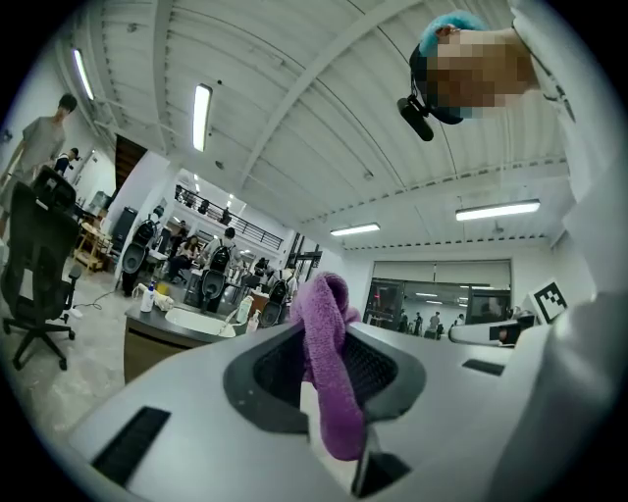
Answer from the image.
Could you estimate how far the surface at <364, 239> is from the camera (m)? 3.984 m.
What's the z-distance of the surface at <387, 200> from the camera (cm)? 220.0 cm.
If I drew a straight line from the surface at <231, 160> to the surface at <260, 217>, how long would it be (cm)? 264.5 cm.
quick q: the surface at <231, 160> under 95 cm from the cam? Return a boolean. False
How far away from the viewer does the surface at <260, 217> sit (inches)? 192.3 in.
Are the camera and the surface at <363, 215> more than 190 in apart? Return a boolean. False
